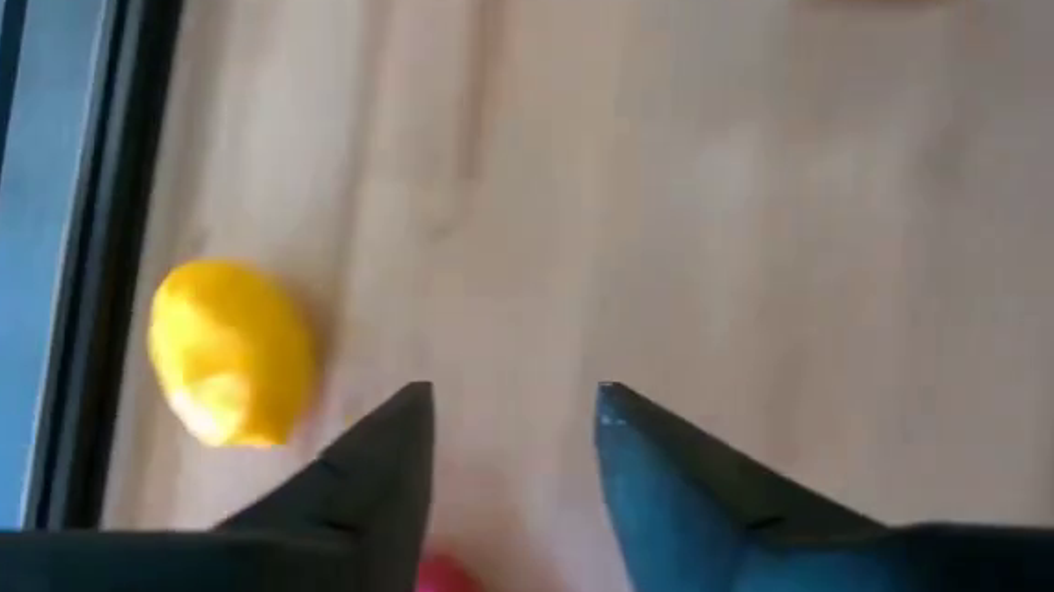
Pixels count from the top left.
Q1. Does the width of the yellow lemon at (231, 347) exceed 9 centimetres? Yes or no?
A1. No

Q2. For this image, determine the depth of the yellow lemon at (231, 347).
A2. It's roughly 0.187 metres from the lens.

